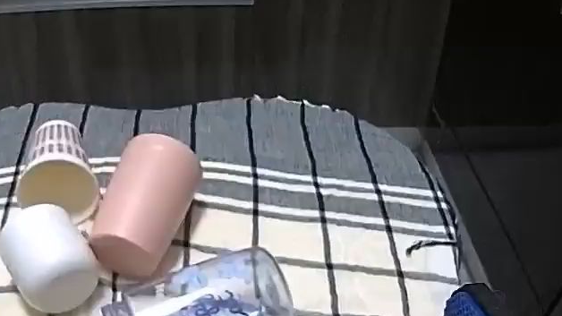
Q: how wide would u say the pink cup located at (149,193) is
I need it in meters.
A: 0.065
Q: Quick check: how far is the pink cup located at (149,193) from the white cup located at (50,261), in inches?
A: 3.9
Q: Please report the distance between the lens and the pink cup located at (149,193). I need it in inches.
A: 17.2
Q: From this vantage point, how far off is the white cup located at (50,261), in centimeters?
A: 38.2
